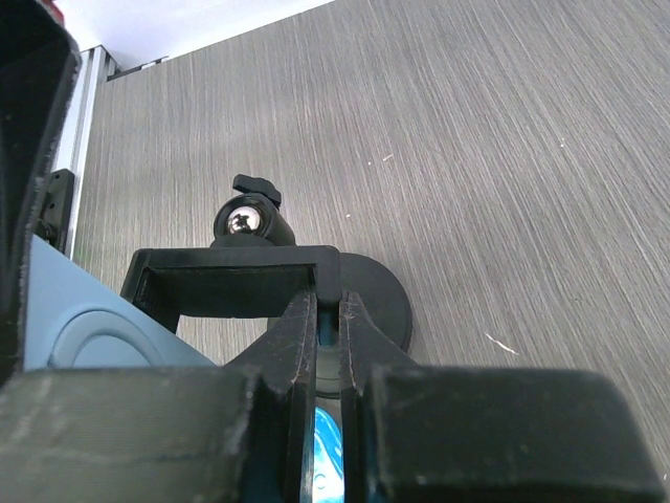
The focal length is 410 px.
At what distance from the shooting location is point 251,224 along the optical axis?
15.8 centimetres

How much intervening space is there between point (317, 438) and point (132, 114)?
426 mm

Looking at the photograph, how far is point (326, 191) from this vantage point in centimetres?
37.3

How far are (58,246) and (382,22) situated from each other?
41.6 cm

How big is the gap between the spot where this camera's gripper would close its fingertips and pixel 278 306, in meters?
0.019

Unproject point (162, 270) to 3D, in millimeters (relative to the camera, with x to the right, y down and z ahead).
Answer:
(-58, 7, 136)

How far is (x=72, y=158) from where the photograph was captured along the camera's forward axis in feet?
1.561

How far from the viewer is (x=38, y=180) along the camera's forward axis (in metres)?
0.076

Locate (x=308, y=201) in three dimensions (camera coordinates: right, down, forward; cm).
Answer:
(-2.6, -4.5, 37.3)

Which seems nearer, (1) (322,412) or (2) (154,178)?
(1) (322,412)

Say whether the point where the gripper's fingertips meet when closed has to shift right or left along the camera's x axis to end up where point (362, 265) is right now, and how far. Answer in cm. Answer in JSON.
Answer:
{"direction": "right", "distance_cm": 2.3}

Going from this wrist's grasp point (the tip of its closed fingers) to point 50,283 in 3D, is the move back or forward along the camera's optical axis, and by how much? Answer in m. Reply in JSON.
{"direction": "back", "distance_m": 0.058}

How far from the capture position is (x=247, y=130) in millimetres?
428

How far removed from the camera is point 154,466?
1.15 inches

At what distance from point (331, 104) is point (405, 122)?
8.1 centimetres

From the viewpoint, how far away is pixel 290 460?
0.068m

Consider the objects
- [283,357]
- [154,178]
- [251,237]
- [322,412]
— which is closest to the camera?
[283,357]

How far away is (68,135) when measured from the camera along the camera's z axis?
1.624ft

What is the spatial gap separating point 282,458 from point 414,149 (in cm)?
34.0

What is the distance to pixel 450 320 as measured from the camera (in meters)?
0.301

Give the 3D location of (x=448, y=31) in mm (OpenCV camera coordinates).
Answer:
(115, -224, 416)

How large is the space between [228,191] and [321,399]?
218 mm

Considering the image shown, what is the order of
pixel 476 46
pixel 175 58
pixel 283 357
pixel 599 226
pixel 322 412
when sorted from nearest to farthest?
pixel 283 357, pixel 322 412, pixel 599 226, pixel 476 46, pixel 175 58

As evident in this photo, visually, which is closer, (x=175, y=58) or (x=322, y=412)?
(x=322, y=412)

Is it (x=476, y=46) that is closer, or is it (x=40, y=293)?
(x=40, y=293)

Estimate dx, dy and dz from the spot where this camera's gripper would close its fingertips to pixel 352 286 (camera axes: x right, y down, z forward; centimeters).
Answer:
(1.5, 0.9, 16.6)

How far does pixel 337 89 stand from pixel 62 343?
38.7 cm
